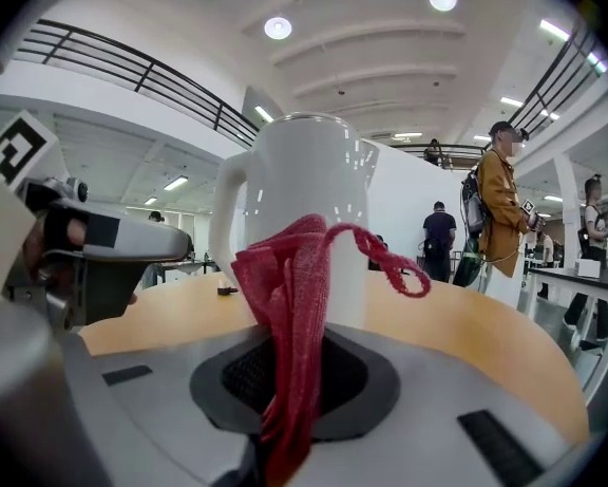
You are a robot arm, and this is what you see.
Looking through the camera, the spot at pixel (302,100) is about 5.25 m away.
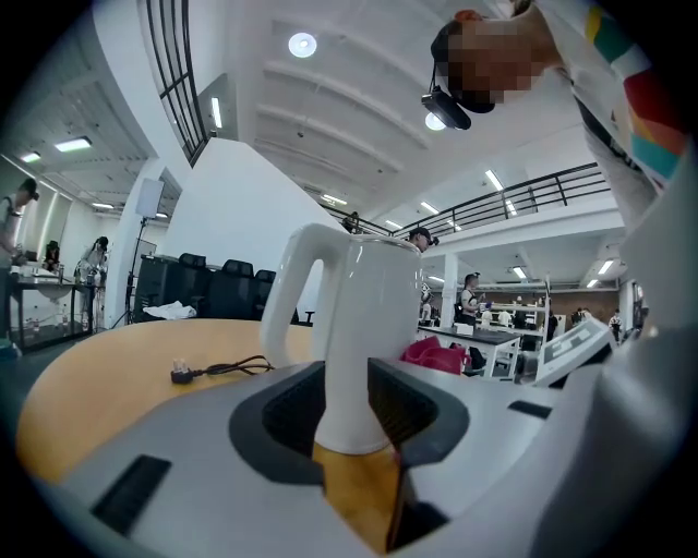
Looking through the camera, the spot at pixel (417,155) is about 5.49 m away.
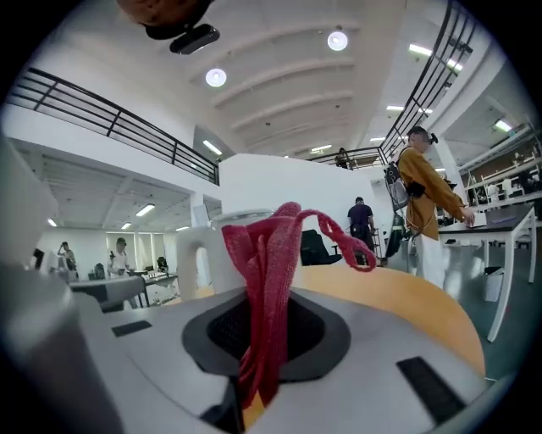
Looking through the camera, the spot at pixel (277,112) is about 5.08 m away.
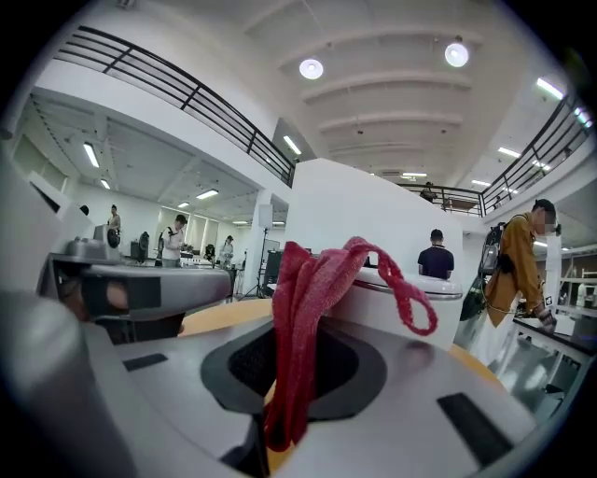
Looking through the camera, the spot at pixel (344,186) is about 3.34 m away.
